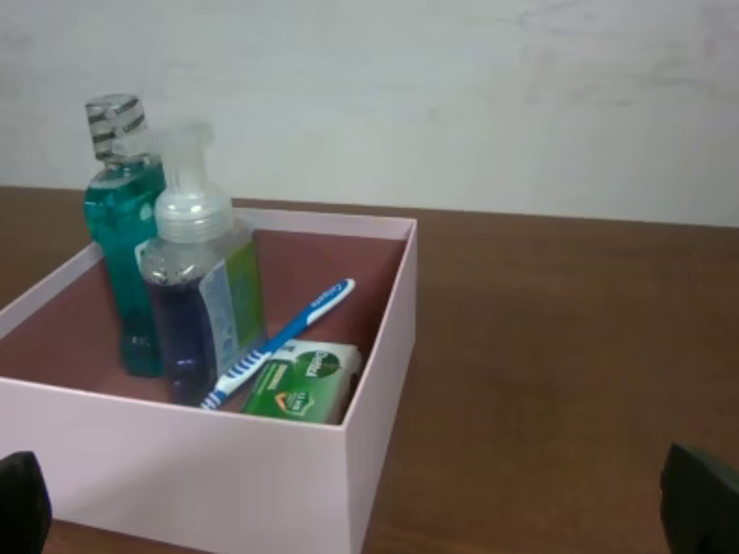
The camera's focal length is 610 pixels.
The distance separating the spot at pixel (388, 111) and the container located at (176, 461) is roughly 445 millimeters.
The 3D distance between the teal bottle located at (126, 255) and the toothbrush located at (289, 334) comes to 110 millimeters.
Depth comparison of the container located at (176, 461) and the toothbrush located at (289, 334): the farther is the toothbrush.
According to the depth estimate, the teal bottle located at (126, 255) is 355 millimeters from the camera.
